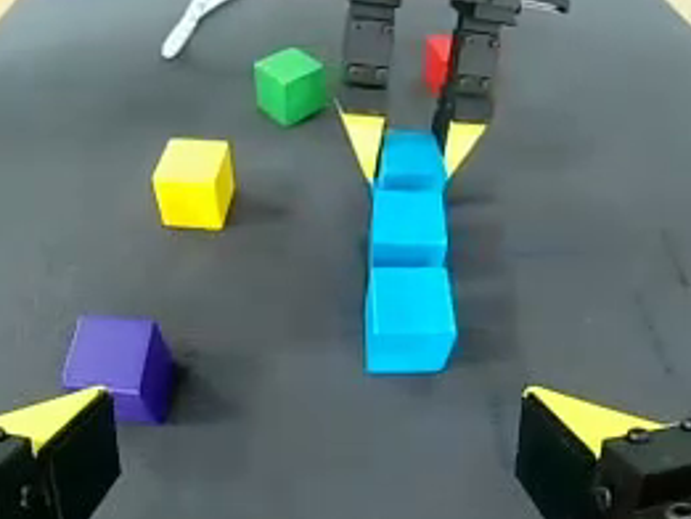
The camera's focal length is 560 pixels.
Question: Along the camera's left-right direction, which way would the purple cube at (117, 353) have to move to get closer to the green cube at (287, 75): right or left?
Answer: Right

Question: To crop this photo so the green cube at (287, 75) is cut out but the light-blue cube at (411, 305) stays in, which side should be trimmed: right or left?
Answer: Left

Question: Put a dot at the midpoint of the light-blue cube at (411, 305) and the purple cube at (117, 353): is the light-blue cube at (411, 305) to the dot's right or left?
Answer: Right

